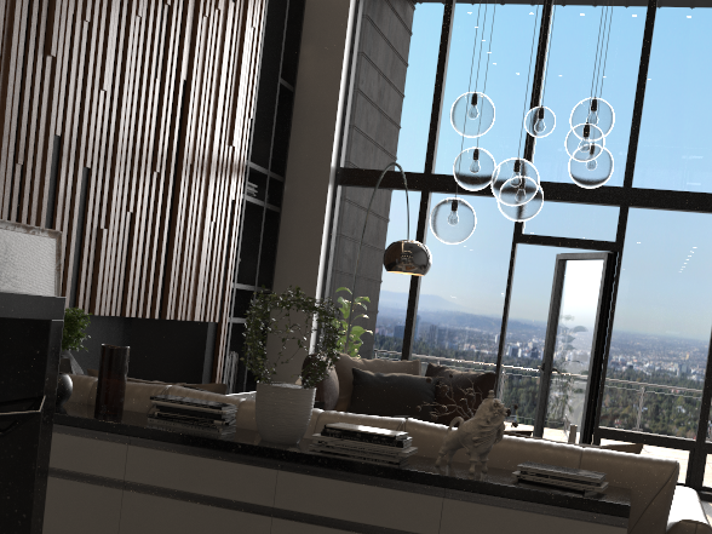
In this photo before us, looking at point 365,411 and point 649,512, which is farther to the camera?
point 365,411

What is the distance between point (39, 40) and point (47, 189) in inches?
29.8

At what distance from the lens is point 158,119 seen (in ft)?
22.6

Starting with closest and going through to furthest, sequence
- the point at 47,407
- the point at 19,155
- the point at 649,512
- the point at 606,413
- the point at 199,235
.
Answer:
the point at 47,407
the point at 649,512
the point at 19,155
the point at 199,235
the point at 606,413

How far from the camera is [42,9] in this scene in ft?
18.0

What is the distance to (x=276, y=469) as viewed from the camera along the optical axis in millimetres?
3583

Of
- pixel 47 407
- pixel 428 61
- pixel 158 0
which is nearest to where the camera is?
pixel 47 407

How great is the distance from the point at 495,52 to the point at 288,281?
2.73 meters

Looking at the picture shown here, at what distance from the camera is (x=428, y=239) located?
32.1 feet

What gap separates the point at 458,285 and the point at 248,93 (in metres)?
2.67

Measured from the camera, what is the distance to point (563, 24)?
9.64 m

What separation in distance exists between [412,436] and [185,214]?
12.9ft

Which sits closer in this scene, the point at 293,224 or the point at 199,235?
the point at 199,235

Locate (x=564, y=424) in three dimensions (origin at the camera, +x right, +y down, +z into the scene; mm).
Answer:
(1883, 1430, 9660)

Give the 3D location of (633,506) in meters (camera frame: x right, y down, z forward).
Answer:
(0.96, 0.83, 3.67)

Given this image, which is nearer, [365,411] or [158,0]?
[158,0]

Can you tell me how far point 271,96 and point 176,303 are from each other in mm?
2734

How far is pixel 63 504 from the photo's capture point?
377 cm

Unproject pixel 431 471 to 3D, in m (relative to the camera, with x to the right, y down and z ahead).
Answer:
(0.25, 0.68, 3.49)

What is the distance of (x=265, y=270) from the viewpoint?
983cm

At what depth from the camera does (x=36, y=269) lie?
18.1ft

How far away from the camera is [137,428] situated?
372 centimetres

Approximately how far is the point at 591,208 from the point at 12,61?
565cm
